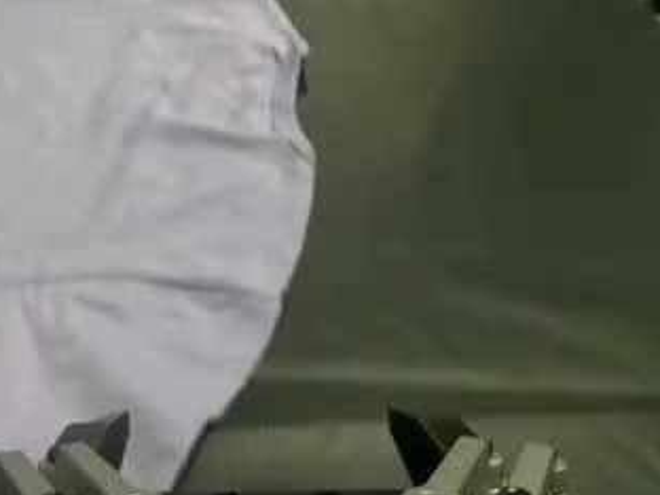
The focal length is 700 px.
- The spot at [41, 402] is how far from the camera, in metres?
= 0.285
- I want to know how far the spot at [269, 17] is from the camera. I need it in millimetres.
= 606
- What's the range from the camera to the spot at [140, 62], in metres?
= 0.535
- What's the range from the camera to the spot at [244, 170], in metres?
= 0.437
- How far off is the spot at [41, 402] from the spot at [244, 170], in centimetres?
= 20.4
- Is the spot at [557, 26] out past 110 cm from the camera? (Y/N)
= N.
